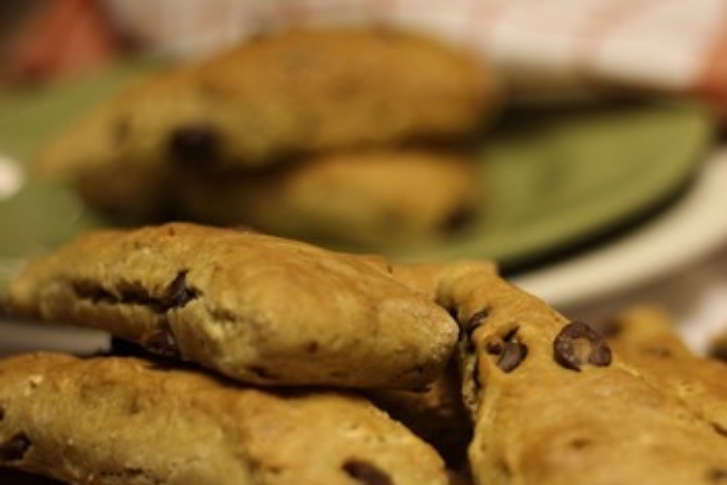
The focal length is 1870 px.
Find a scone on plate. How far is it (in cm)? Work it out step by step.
Position in the image: (290, 133)
Opposite edges: (38, 162), (492, 120)
Size in the image = sqrt((492 - 38)^2 + (162 - 120)^2) = 456 px
Real size ≈ 12.3 cm
Depth = focal length * real size / size in the image = 1870 * 12.3 / 456 = 50.4 cm
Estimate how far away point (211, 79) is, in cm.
49.4
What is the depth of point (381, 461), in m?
0.292
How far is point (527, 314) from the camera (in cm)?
31.9
